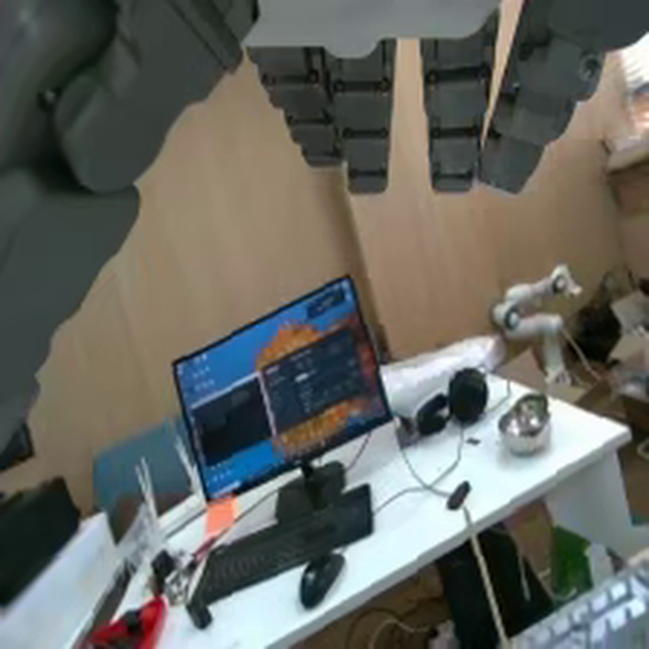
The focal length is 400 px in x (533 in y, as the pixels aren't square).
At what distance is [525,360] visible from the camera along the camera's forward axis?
7.162 feet

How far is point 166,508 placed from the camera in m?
2.42

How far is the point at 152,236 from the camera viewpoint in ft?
8.88

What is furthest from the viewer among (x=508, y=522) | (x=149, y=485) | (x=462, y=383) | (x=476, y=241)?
(x=476, y=241)

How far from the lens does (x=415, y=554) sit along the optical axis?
74.6 cm

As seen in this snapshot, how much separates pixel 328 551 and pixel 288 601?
113 mm

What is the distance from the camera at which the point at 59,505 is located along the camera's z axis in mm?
1156

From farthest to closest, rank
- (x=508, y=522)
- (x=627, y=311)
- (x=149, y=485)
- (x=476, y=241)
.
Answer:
(x=476, y=241) → (x=627, y=311) → (x=508, y=522) → (x=149, y=485)

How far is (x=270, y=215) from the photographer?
2824 millimetres

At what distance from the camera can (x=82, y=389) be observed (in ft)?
8.72

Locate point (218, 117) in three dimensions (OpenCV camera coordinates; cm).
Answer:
(-76.4, -107.7, 274.6)

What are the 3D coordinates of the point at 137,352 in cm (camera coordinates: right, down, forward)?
(-130.8, 15.0, 270.6)

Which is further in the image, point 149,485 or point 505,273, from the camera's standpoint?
point 505,273

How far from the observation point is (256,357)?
1.11 meters

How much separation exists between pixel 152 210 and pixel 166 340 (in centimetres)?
68.0

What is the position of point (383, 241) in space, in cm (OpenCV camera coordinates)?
(36.7, -40.7, 264.7)

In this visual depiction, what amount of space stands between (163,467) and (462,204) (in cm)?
235.2

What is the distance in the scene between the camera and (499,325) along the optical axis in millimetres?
2657

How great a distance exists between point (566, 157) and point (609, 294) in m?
0.83

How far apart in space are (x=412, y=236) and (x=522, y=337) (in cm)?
89.5

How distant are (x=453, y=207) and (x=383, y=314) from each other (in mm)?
743

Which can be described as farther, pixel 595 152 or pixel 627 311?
pixel 595 152

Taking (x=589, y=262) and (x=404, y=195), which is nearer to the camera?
(x=404, y=195)
